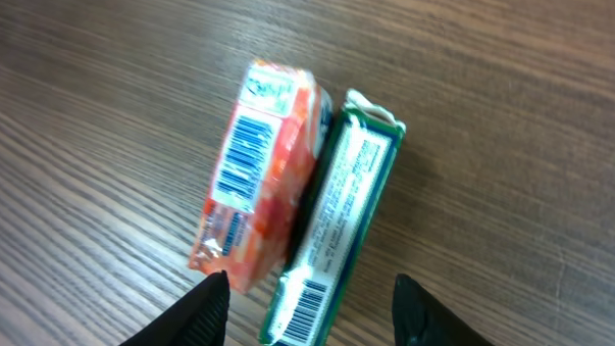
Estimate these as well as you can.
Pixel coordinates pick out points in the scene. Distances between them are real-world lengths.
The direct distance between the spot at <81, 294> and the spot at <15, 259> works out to 5.1 centimetres.
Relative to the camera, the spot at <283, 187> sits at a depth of 10.7 centimetres.
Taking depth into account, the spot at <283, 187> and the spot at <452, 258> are 8.4 centimetres apart.
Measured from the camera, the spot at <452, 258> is 14.1 centimetres away.
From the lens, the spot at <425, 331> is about 6.9 centimetres away.
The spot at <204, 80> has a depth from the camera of 16.7 centimetres.
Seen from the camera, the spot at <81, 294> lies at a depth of 18.8 centimetres.
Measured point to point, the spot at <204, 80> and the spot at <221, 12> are 3.5 centimetres apart.
